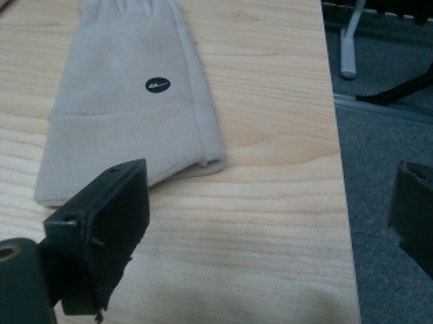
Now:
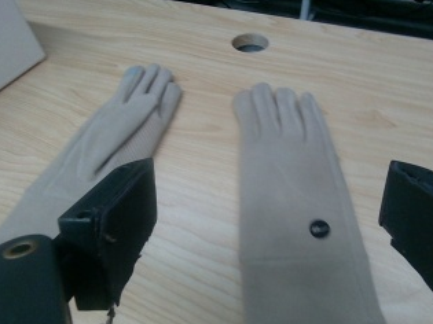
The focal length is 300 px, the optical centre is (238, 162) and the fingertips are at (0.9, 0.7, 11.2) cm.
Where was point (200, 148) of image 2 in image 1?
[28, 40]
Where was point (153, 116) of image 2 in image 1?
out of view
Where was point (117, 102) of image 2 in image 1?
out of view
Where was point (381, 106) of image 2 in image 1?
[247, 8]
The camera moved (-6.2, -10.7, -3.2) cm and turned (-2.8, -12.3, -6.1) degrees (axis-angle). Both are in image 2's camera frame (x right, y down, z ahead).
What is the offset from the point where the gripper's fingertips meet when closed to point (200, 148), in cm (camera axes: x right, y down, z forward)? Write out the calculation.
Match in image 1: (28, 40)
Lens distortion: small
Corrected for the turn = (28, 40) rotated by (2.8, 12.3, 6.1) degrees = (122, 20)
Disparity in y = 20 - 148 = -128 px
Pixels from centre = 20 - 162 = -142 px
Depth = (focal length * move down - pixels from centre * move ahead) / disparity = (300 * (-10.7) - (-142) * (-3.2)) / (-128) = (-3210 - 454.4) / (-128) = -3664.4 / (-128) = 28.6 cm
Right of the camera = (x - centre x) * depth / focal length = (200 - 238) * 28.6 / 300 = -3.6 cm
Down from the camera = (y - centre y) * depth / focal length = (148 - 162) * 28.6 / 300 = -1.3 cm
Offset = (right, down, depth) - fingertips = (-3.6, -1.3, 28.6) - (0.9, 0.7, 11.2) = (-4.5, -2.0, 17.4) cm
Between the fingers? no
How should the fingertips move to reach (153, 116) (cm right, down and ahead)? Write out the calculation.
Match in image 1: out of view, so can't triangulate
Estimated depth ~ 28.8 cm
Right of the camera = (x - centre x) * depth / focal length = (153 - 238) * 28.8 / 300 = -8.2 cm
Down from the camera = (y - centre y) * depth / focal length = (116 - 162) * 28.8 / 300 = -4.4 cm
Offset = (right, down, depth) - fingertips = (-8.2, -4.4, 28.8) - (0.9, 0.7, 11.2) = (-9.1, -5.1, 17.6) cm
Between the fingers? no
